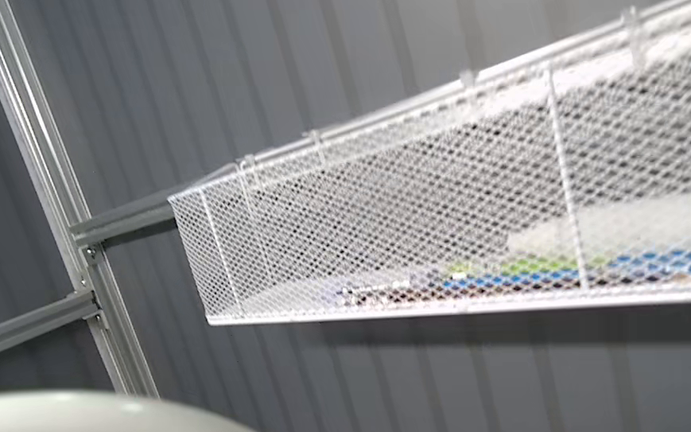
- is the surface at [154, 268] closer than 2 m to the camera
- yes
- Camera-to-surface at [612, 44] range?
- approximately 0.266 m
- Range to the surface at [262, 39]?
- approximately 0.510 m
- In terms of depth, which comes first from the camera: the surface at [339, 25] or the surface at [680, 309]?
- the surface at [680, 309]
- Report the depth value at the surface at [675, 413].
- approximately 0.350 m
- How far does the camera sit from the surface at [673, 326]?
- approximately 0.341 m
